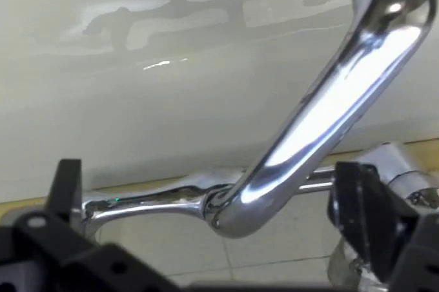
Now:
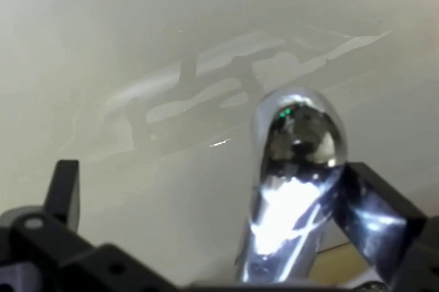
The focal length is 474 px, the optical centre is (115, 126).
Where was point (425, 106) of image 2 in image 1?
hidden
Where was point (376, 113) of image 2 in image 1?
hidden
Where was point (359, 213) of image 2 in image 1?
on the gripper
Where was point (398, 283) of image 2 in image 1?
on the gripper
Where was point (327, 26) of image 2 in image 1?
out of view
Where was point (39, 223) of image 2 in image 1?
on the gripper
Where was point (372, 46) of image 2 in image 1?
out of view
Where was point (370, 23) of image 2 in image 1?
out of view
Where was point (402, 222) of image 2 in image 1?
on the gripper
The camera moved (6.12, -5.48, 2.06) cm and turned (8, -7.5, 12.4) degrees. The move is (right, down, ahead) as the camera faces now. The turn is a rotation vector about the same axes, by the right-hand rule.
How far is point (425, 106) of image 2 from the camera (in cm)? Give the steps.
Same point in image 1: hidden, so can't triangulate
Depth by eye ≈ 48.4 cm
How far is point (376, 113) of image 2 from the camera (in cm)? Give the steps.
Same point in image 1: hidden, so can't triangulate
Depth by eye ≈ 49.8 cm
